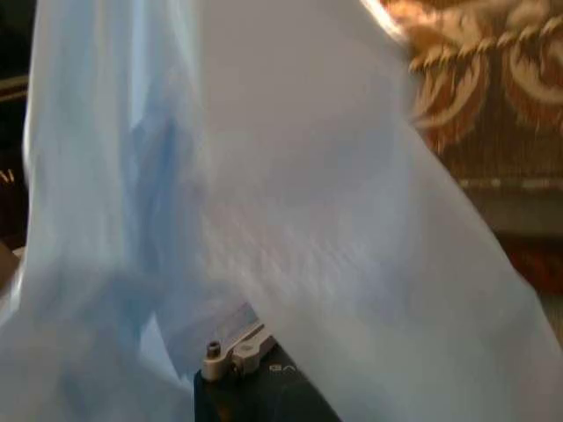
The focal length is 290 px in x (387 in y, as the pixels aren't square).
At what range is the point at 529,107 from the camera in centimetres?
40.5

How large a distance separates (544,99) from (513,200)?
169 mm

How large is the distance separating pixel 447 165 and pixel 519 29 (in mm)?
165

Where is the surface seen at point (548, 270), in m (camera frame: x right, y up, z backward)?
(0.477, -0.073, -0.515)

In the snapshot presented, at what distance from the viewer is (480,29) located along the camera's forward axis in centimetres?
43.0

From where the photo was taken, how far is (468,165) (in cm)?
46.1

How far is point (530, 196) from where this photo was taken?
1.658ft

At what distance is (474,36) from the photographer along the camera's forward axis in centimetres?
43.2

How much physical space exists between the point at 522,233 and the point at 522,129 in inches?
7.61

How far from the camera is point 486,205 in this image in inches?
21.50

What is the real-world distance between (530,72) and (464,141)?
0.100 meters

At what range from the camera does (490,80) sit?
423mm

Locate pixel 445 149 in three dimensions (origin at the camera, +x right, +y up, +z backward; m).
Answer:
(0.266, 0.084, -0.471)

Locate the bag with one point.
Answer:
(291,229)

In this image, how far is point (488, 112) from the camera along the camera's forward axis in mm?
431
